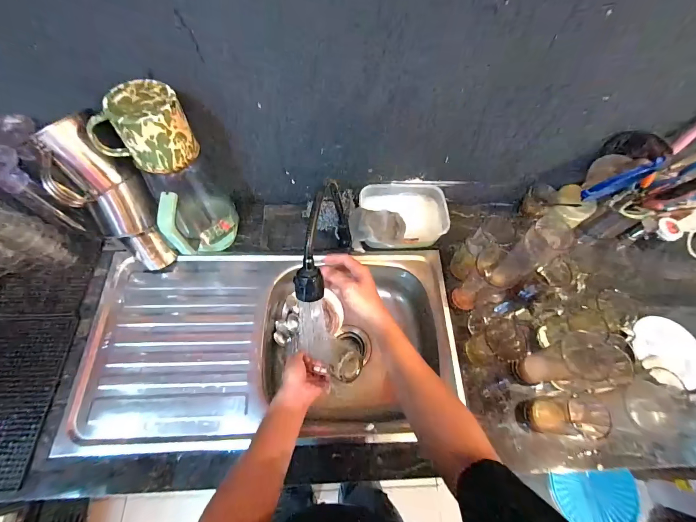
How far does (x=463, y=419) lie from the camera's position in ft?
1.343

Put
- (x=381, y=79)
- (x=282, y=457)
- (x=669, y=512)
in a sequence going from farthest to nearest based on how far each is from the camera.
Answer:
(x=669, y=512) > (x=381, y=79) > (x=282, y=457)

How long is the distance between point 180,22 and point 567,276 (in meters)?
0.824

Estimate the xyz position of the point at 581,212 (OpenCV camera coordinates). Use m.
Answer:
(0.561, -0.116, 0.770)

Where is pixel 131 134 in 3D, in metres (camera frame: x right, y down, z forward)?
(-0.313, -0.184, 0.465)

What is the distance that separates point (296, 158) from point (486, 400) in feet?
2.098

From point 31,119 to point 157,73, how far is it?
0.270m

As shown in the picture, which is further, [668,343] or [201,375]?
[668,343]

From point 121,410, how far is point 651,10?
1130mm

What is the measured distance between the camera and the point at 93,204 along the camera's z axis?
571 mm

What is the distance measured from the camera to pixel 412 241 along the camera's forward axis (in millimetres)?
734

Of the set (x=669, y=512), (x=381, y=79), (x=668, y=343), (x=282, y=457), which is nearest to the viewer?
(x=282, y=457)

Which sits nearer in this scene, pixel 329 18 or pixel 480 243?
pixel 329 18

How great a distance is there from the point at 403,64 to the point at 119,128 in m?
0.439

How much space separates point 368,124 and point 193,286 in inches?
23.05

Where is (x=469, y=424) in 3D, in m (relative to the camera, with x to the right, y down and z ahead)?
(0.154, 0.206, 0.405)

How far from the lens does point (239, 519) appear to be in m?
0.386

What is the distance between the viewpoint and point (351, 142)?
65.8cm

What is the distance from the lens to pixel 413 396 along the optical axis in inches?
17.89

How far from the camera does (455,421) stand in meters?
0.409

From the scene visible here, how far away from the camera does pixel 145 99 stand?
1.558 feet

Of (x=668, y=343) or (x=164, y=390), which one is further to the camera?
(x=668, y=343)

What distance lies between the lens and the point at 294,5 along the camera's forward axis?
46.2 cm
